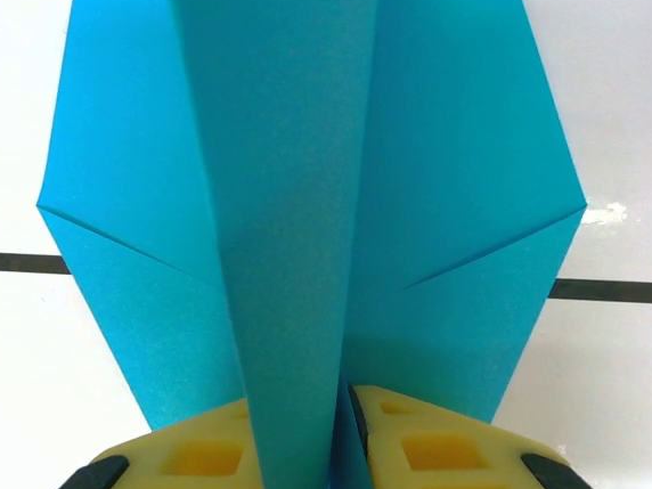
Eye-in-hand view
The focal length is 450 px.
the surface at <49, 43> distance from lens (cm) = 8.7
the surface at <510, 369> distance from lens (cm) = 8.9
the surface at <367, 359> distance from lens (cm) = 8.7
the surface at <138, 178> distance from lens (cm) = 8.4
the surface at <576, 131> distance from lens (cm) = 8.3
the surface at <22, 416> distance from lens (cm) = 9.9
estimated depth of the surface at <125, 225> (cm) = 8.5
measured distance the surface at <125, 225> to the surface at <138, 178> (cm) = 0.9
